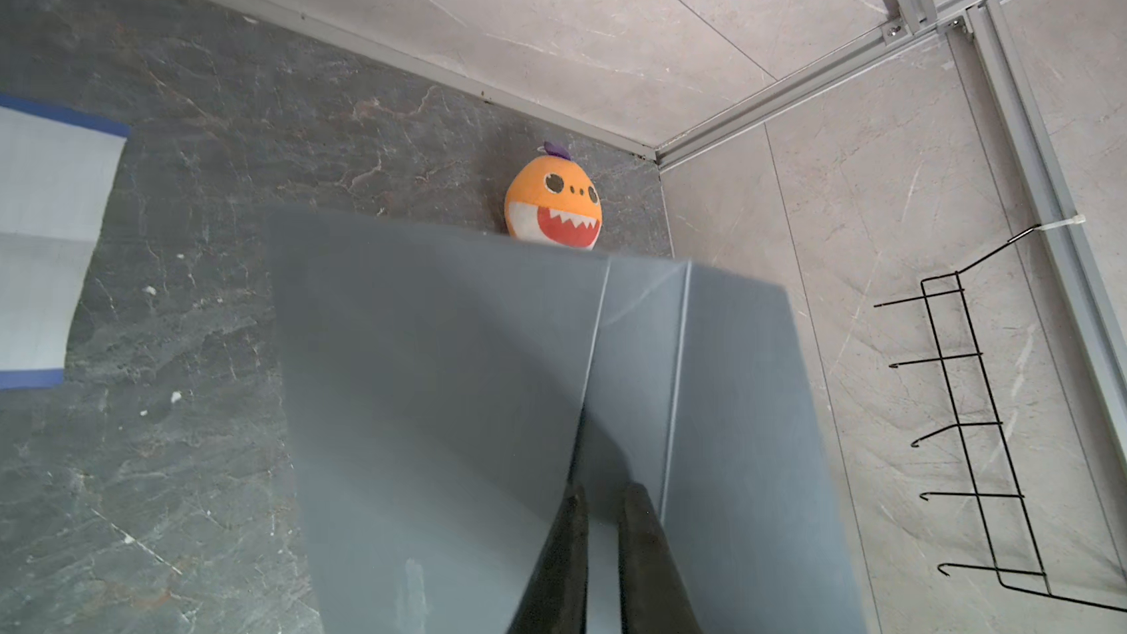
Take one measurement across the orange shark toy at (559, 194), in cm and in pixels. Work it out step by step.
Actual span ~ 10.4 cm
Edge pixels: (509, 187), (600, 200)
Span in pixels = sqrt((600 - 509)**2 + (200 - 187)**2) = 92 px
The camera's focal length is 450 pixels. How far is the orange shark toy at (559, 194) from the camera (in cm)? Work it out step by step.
Distance from the camera = focal length * actual span / span in pixels = 450 * 10.4 / 92 = 50.9 cm
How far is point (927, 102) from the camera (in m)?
0.599
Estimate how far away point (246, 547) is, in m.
0.306
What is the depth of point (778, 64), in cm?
66.5
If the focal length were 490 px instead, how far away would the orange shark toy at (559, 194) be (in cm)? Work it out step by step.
Distance from the camera = focal length * actual span / span in pixels = 490 * 10.4 / 92 = 55.4 cm
